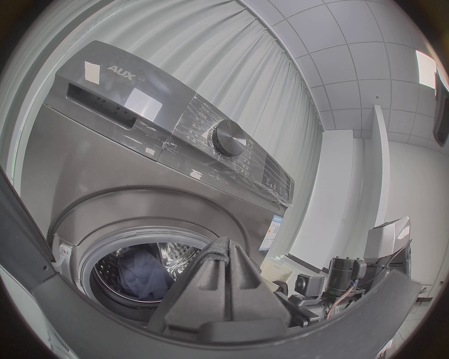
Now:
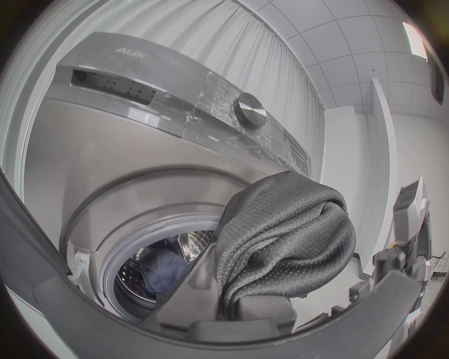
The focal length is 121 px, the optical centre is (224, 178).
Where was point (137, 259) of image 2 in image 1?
[116, 255]
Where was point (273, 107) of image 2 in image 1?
[271, 124]
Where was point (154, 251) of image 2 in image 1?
[133, 250]
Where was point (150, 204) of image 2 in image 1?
[126, 215]
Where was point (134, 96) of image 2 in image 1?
[120, 116]
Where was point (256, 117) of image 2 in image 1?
[233, 145]
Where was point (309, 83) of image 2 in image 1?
[312, 103]
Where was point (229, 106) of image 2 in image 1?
[208, 133]
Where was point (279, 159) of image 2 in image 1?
[255, 184]
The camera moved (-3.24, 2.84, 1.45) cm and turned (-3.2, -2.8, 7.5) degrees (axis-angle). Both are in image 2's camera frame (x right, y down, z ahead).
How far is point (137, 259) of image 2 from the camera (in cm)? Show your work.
Same point in image 1: (116, 255)
Lens distortion: too large to triangulate
Depth ≈ 33.5 cm
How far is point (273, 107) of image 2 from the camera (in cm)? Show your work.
Same point in image 1: (271, 124)
Lens distortion: too large to triangulate
Depth ≈ 105.9 cm
